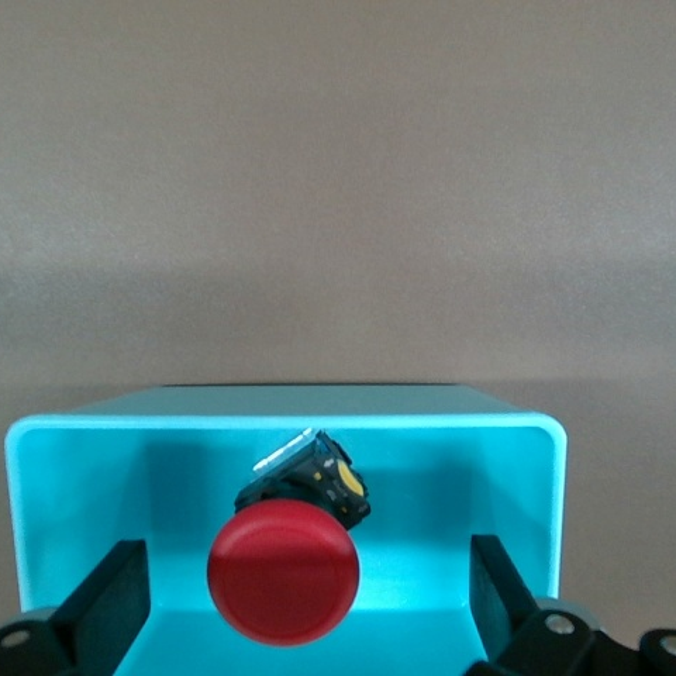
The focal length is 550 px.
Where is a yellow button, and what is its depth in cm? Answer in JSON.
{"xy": [347, 475], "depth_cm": 18.3}
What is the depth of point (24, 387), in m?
0.216
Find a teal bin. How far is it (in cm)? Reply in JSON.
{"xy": [149, 465], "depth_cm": 22.1}
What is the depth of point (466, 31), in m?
0.195
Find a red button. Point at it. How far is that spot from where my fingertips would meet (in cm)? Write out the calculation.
Where the fingertips would meet: at (312, 550), depth ≈ 16.4 cm
Red button: at (283, 571), depth ≈ 14.4 cm
Forward = object depth − fingertip depth = 14.4 − 16.4 = -2.0 cm
Right of the fingertips ≈ -0.6 cm
Down from the fingertips ≈ -0.2 cm
Distance = √(forward² + right² + down²) = √((-2.0)² + (-0.6)² + (-0.2)²) = 2.1 cm
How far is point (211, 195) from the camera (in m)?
0.204
